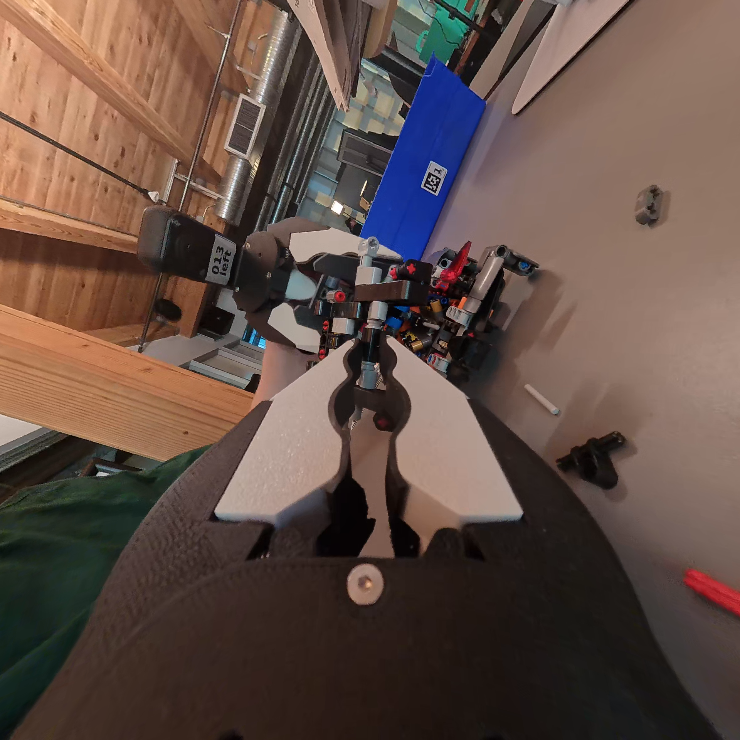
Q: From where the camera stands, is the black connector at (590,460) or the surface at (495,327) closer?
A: the black connector at (590,460)
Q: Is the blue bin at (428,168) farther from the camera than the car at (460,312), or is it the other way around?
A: the blue bin
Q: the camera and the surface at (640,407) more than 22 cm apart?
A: no
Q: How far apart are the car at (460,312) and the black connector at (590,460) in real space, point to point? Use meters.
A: roughly 0.095 m
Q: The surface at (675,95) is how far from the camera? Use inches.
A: roughly 5.4 in
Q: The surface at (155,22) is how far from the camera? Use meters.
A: roughly 3.034 m
